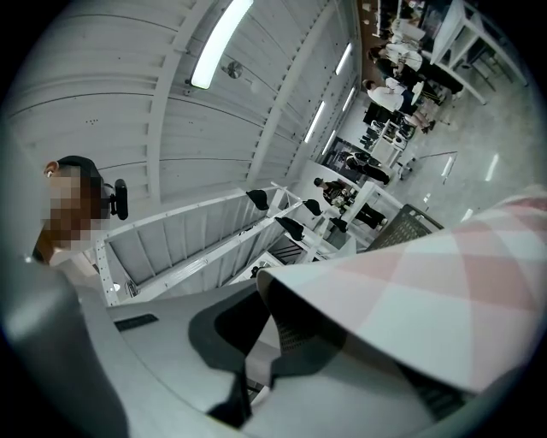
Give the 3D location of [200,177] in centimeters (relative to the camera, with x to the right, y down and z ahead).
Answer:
(-105.5, -55.8, 164.4)

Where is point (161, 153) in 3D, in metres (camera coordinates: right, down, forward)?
(-1.231, -0.686, 1.043)

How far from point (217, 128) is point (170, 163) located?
72.7 cm

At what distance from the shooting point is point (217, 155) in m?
1.652

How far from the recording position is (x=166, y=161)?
3.747ft

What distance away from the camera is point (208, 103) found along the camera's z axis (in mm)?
1081

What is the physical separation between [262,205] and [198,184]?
117.8 cm

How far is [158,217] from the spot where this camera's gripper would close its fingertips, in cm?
74.9

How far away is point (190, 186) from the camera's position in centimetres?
158.3

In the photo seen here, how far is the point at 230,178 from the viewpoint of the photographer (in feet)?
6.878

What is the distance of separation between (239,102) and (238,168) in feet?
3.428

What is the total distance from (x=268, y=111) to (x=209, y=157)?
3.999 ft

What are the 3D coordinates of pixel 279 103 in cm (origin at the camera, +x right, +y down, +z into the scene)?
(7.1, -180.1, 165.0)

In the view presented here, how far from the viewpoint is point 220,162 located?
69.43 inches

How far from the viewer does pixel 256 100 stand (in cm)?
147.2

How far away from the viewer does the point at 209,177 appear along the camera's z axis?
1770 mm

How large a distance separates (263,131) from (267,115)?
0.925ft

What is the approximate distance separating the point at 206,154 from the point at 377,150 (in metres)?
2.886

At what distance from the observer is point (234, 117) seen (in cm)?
144.5
